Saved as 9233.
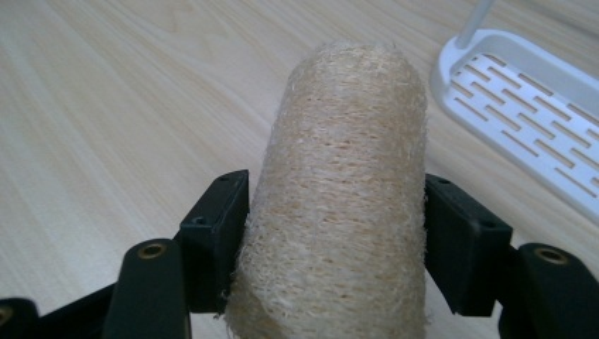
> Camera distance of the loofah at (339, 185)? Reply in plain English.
I'd say 6.6 centimeters.
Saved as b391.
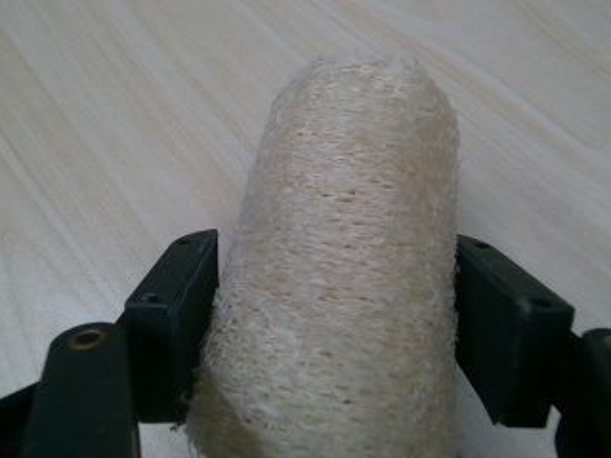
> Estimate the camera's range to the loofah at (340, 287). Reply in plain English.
Estimated at 6.4 centimeters.
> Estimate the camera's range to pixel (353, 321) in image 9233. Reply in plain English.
5.8 centimeters, roughly.
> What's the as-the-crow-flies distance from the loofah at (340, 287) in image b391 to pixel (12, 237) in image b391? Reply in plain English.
Estimated: 11.9 centimeters.
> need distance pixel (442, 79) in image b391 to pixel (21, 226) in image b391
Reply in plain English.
approx 14.9 centimeters
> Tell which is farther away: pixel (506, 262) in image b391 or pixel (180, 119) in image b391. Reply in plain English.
The more distant is pixel (180, 119) in image b391.
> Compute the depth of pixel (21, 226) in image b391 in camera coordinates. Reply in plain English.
About 13.0 centimeters.
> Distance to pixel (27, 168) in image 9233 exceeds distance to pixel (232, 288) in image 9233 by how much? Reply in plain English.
9.9 centimeters, approximately.
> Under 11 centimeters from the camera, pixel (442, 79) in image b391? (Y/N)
N.
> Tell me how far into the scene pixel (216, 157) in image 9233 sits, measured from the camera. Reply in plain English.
About 17.0 centimeters from the camera.
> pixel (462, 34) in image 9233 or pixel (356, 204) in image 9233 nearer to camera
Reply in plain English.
pixel (356, 204) in image 9233
